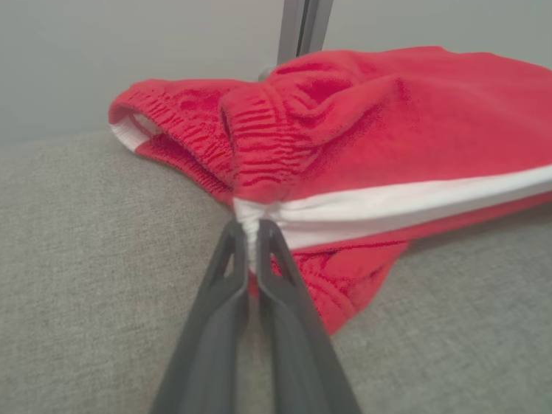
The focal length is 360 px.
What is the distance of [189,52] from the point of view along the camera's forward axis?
0.434 meters

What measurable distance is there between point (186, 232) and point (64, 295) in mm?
53

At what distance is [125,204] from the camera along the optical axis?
17.2cm

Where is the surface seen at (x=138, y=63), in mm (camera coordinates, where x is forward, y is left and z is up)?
(423, 168, 175)

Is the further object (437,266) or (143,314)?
(437,266)

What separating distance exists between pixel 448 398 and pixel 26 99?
1.609 feet

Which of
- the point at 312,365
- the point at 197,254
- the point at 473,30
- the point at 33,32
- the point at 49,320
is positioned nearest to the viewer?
the point at 312,365

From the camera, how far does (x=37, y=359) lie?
121 millimetres

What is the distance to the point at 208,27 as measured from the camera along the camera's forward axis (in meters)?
0.419

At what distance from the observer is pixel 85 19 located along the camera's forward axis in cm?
36.3

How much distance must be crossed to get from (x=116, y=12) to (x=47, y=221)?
309 millimetres

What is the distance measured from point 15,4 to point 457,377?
1.505 ft

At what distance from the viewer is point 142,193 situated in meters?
0.178

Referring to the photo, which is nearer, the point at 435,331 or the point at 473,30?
the point at 435,331

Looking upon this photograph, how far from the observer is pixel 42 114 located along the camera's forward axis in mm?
428

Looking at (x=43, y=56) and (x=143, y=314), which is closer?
(x=143, y=314)

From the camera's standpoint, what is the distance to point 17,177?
0.180 meters

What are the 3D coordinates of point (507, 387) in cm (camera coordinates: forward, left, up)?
(13.0, -7.9, -6.1)

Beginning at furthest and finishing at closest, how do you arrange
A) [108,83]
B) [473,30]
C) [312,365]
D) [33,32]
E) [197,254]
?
[473,30]
[108,83]
[33,32]
[197,254]
[312,365]

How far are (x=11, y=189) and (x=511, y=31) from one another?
2.338 feet

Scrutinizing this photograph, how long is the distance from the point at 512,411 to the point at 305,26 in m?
0.463

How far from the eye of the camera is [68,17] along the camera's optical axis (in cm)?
35.6

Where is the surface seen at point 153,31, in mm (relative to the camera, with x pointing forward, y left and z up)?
(400, 143, 204)
